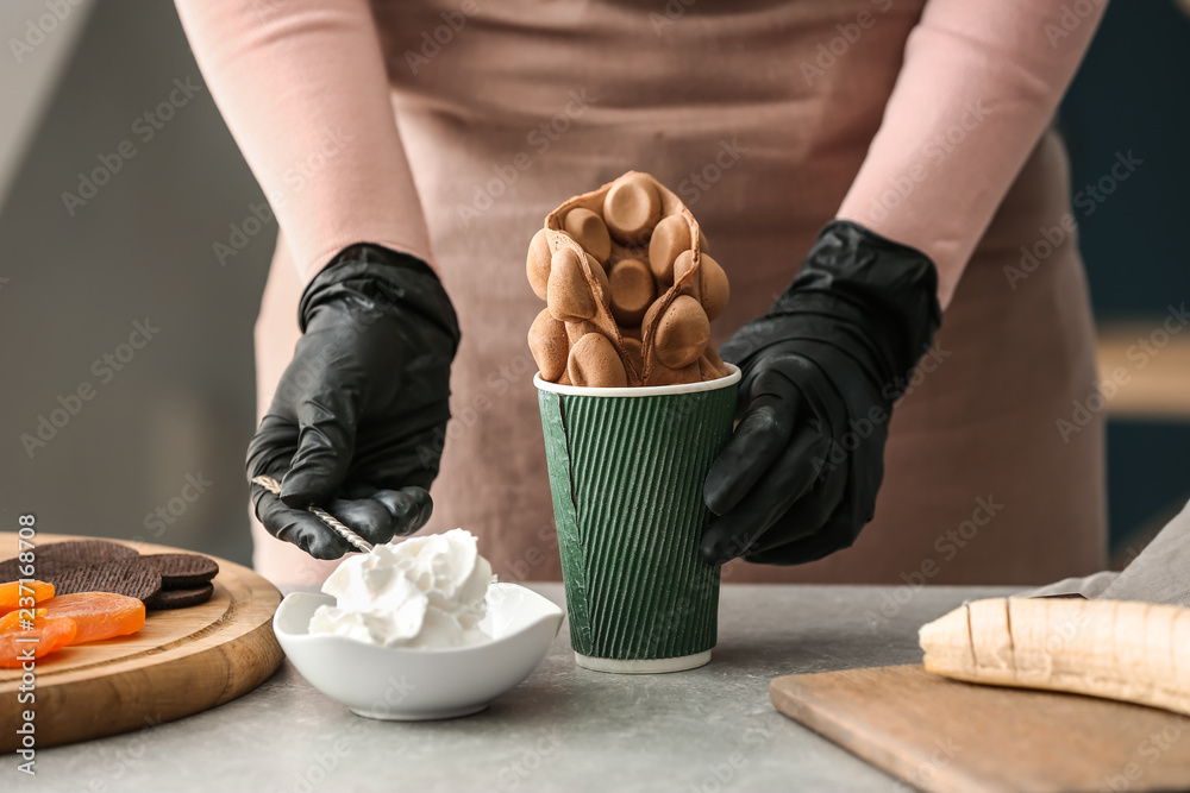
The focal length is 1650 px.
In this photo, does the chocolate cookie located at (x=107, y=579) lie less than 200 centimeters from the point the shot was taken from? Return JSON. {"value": true}
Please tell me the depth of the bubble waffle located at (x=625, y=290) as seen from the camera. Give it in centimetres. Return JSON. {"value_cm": 75.8}
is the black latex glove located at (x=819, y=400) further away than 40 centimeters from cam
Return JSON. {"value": true}
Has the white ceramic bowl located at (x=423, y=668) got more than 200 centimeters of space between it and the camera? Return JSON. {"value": false}
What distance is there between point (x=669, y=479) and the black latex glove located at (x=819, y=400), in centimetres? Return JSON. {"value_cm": 11.9}
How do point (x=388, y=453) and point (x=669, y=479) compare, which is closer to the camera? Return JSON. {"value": "point (x=669, y=479)"}
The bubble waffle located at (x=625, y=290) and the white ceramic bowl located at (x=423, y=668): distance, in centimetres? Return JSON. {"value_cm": 19.5}
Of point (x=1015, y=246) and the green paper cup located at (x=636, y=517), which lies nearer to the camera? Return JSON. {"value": "green paper cup located at (x=636, y=517)"}
